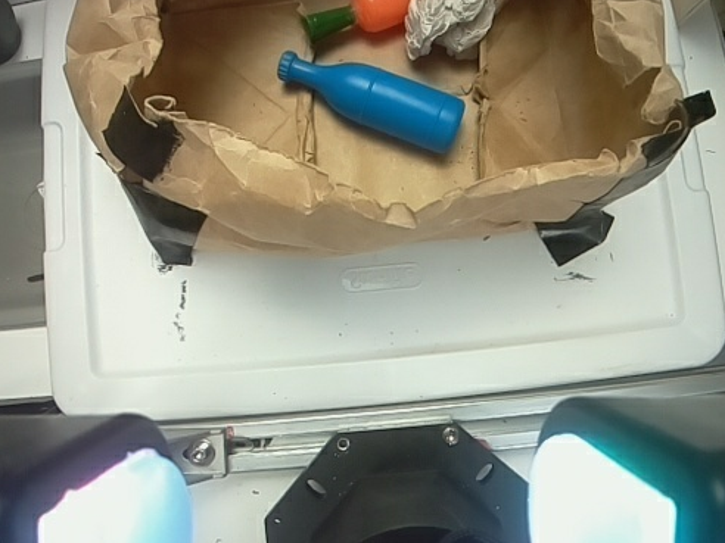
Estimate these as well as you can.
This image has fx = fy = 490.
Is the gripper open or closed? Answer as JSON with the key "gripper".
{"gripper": "open"}
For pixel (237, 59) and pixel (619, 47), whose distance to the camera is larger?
Pixel (237, 59)
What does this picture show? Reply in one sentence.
A robot gripper's camera looks down at an open brown paper bag taped to a white plastic surface, with a blue toy bottle, an orange and green object and a crumpled whitish ball inside.
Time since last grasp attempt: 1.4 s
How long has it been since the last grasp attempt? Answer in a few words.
1.4 seconds
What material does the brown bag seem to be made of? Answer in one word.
Paper
